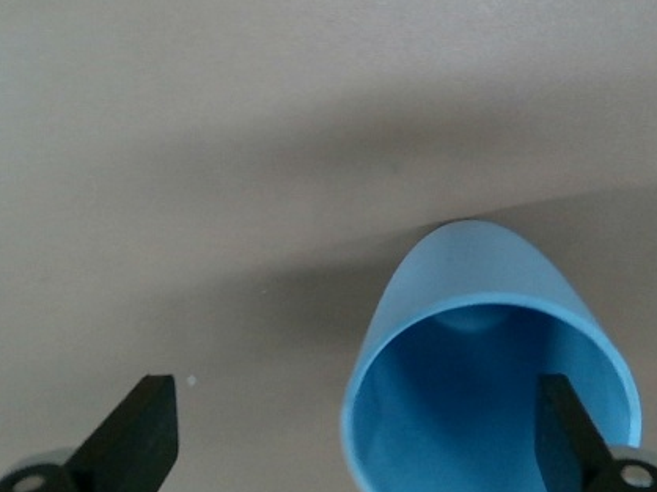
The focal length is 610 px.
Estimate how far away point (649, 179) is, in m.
0.242
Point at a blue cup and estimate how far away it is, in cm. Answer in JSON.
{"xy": [477, 316], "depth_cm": 26.5}
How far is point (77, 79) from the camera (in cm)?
24.6
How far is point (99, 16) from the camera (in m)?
0.240
